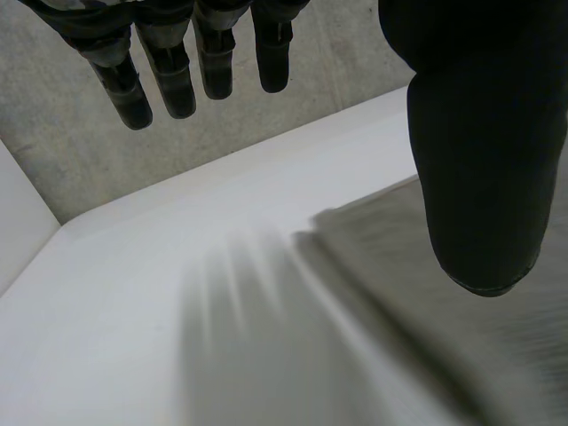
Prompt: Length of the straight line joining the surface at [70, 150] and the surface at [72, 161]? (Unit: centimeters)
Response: 1.9 cm.

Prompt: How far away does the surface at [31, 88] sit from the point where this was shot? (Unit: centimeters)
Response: 55.0 cm.

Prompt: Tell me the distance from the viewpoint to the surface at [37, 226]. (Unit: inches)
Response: 21.8 in.

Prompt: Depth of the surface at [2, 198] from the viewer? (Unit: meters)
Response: 0.505 m.

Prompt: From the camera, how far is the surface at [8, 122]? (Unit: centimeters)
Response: 55.9 cm.

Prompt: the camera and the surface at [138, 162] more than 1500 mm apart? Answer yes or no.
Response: No.

